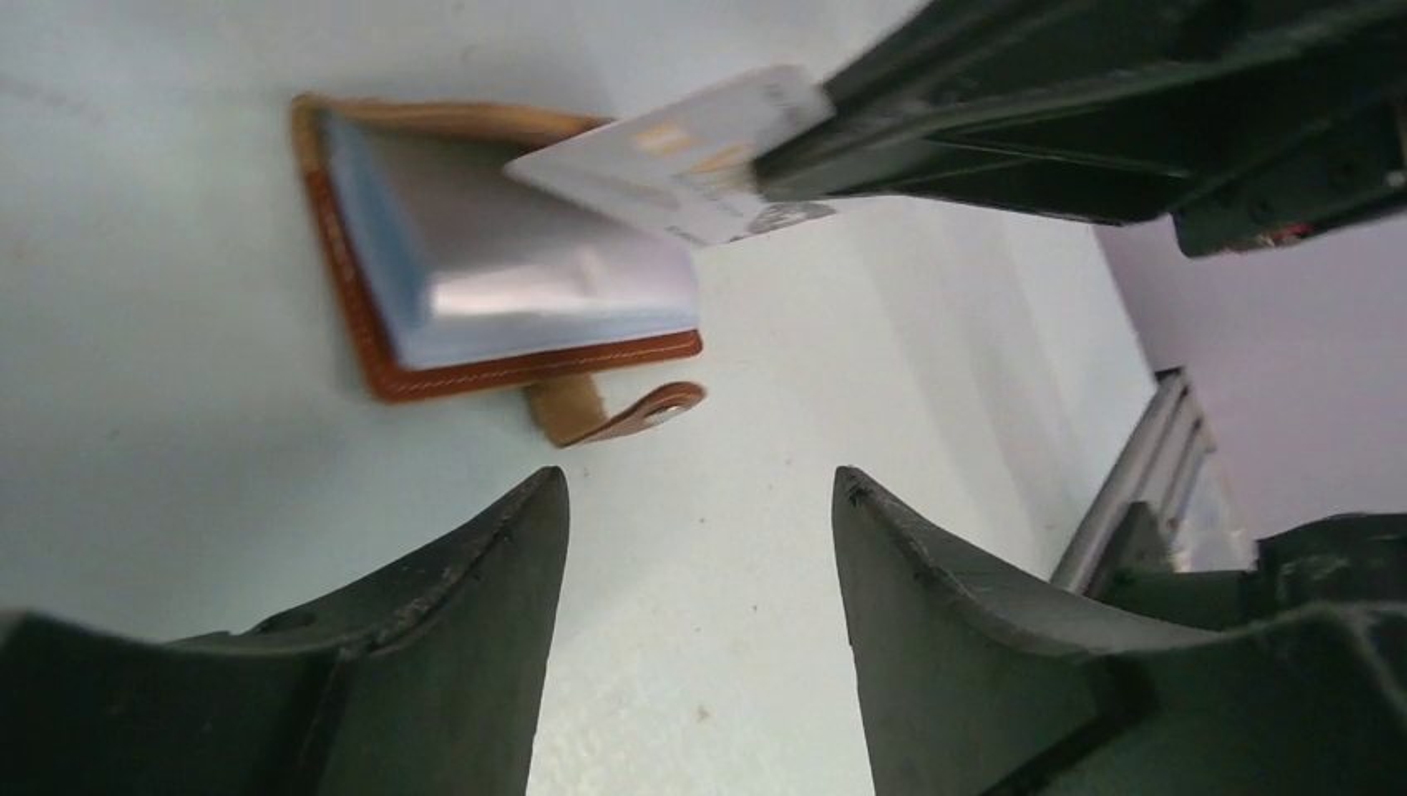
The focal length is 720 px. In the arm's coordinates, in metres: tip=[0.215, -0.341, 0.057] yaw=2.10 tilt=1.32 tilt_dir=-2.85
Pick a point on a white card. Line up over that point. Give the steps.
White card: at (657, 169)
Going straight down, the gripper lands at: (566, 520)
Error right in the picture: about -0.029 m (measured in the arm's xy plane; from this camera angle, the point appears right of the landing spot)
Error up in the picture: about 0.054 m
Picture right, in the arm's axes = (cos(yaw), sin(yaw)) = (cos(2.10), sin(2.10)) = (-0.505, 0.863)
Picture up, in the arm's axes = (-sin(yaw), cos(yaw)) = (-0.863, -0.505)
Move = error right * picture right + error up * picture up = -0.029 * (-0.505, 0.863) + 0.054 * (-0.863, -0.505) = (-0.032, -0.052) m
Goal = tip + move = (0.215, -0.341) + (-0.032, -0.052) = (0.183, -0.393) m
Distance to move = sqrt((-0.032)^2 + (-0.052)^2) = 0.061 m
Lined up before the move (within 0.02 m)? 0.061 >= 0.02, so no
